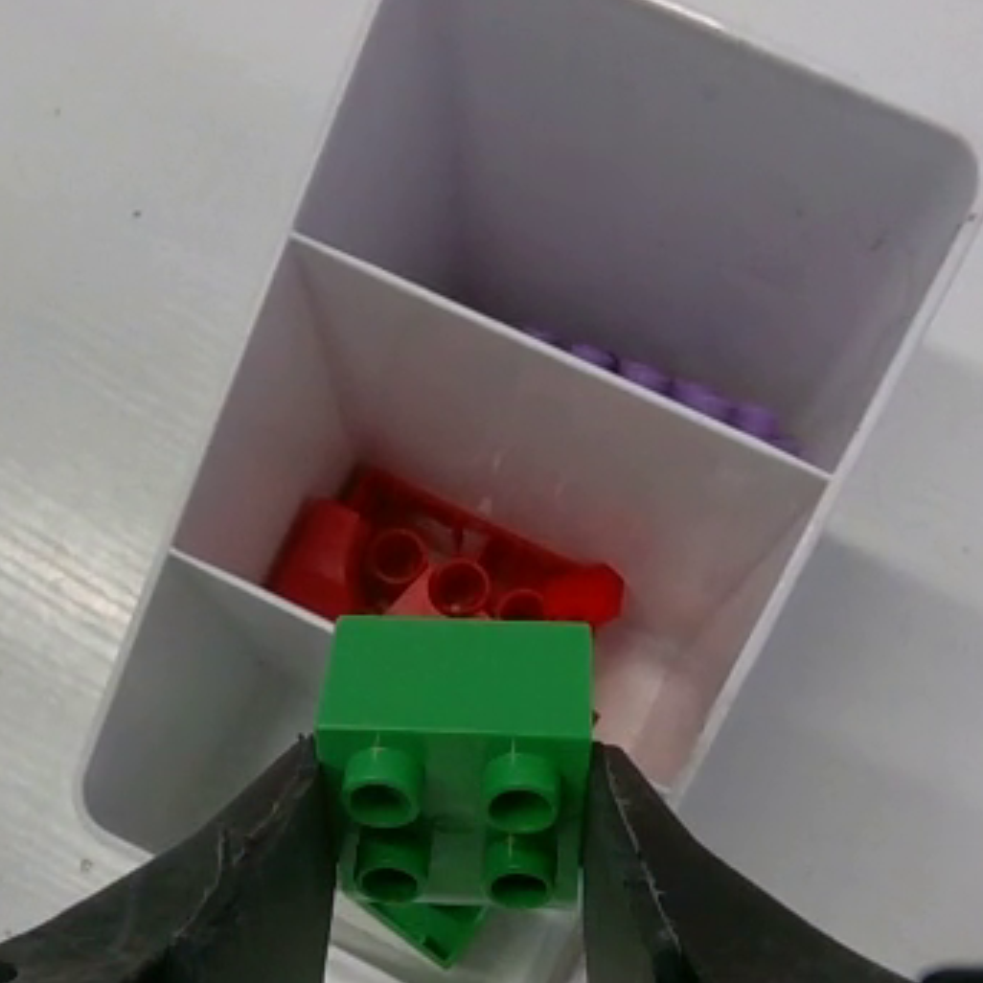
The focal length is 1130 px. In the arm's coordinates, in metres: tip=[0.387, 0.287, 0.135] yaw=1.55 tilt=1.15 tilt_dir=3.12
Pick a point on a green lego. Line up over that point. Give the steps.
Green lego: at (452, 725)
Spot straight below the gripper: (457, 772)
Offset right in the image: about 0.000 m
Offset up in the image: about 0.001 m
Image right, in the arm's axes = (cos(yaw), sin(yaw)) = (cos(1.55), sin(1.55)) = (0.021, 1.000)
Image up, in the arm's axes = (-sin(yaw), cos(yaw)) = (-1.000, 0.021)
Move = offset right * image right + offset up * image up = 0.000 * (0.021, 1.000) + 0.001 * (-1.000, 0.021) = (-0.001, 0.000) m
New position = tip + move = (0.387, 0.287) + (-0.001, 0.000) = (0.386, 0.287) m
Length of the move = sqrt((-0.001)^2 + 0.000^2) = 0.001 m
Lined up before the move (within 0.02 m)? 0.001 < 0.02, so yes
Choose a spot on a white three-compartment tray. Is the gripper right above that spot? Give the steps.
White three-compartment tray: at (561, 156)
Spot straight below the gripper: (457, 772)
Offset right in the image: about 0.017 m
Offset up in the image: about 0.115 m
Image right, in the arm's axes = (cos(yaw), sin(yaw)) = (cos(1.55), sin(1.55)) = (0.021, 1.000)
Image up, in the arm's axes = (-sin(yaw), cos(yaw)) = (-1.000, 0.021)
Move = offset right * image right + offset up * image up = 0.017 * (0.021, 1.000) + 0.115 * (-1.000, 0.021) = (-0.115, 0.019) m
New position = tip + move = (0.387, 0.287) + (-0.115, 0.019) = (0.272, 0.306) m
Length of the move = sqrt((-0.115)^2 + 0.019^2) = 0.117 m
Lined up (within 0.02 m)? 0.117 >= 0.02, so no
